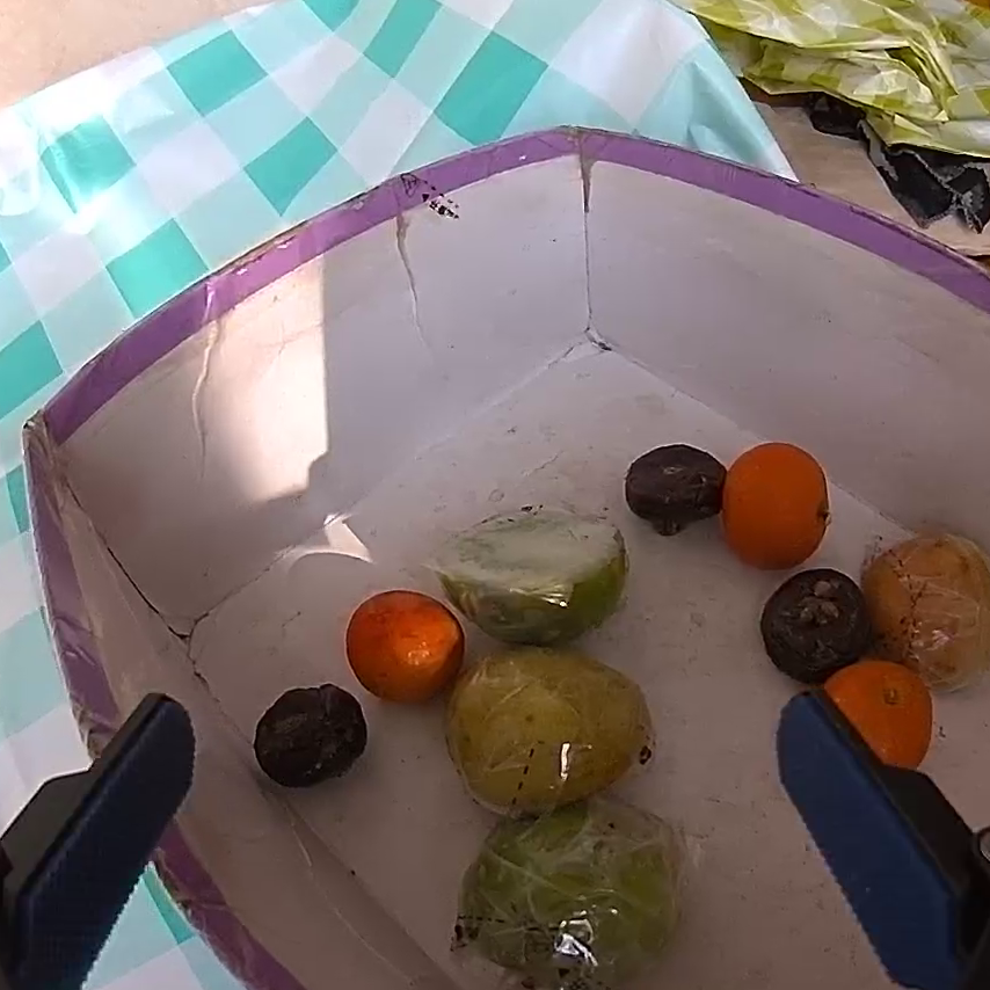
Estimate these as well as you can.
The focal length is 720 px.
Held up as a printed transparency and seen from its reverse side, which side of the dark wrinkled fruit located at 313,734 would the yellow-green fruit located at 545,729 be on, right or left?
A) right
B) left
B) left
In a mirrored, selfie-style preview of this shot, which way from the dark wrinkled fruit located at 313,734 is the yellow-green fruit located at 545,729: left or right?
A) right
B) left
B) left
